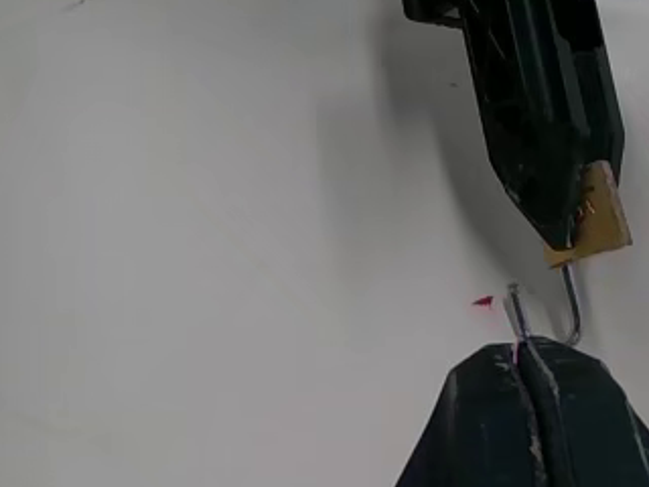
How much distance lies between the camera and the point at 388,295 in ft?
0.736

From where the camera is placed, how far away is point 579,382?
0.075 meters

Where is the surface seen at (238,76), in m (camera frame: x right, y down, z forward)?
(-0.026, -0.052, 0.259)

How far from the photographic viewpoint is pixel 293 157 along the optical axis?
9.68 inches

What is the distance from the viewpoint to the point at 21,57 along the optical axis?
0.818 ft

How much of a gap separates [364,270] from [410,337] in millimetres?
24

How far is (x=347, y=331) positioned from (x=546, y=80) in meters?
0.083

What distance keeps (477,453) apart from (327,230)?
167 mm

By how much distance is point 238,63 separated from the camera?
0.857 ft

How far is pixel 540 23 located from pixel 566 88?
0.017 m

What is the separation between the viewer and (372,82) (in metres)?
0.267

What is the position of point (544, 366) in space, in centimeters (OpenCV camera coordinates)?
(2.2, 1.2, 7.9)

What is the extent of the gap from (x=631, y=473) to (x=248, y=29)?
0.230 metres

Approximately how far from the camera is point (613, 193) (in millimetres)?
197

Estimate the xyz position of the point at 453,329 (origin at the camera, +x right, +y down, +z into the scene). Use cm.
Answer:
(3.6, 2.4, 22.1)

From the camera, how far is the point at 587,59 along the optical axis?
0.668ft

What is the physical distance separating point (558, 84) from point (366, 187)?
0.231ft

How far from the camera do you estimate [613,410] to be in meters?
0.070

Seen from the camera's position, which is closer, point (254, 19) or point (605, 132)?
point (605, 132)

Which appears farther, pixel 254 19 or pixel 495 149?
pixel 254 19
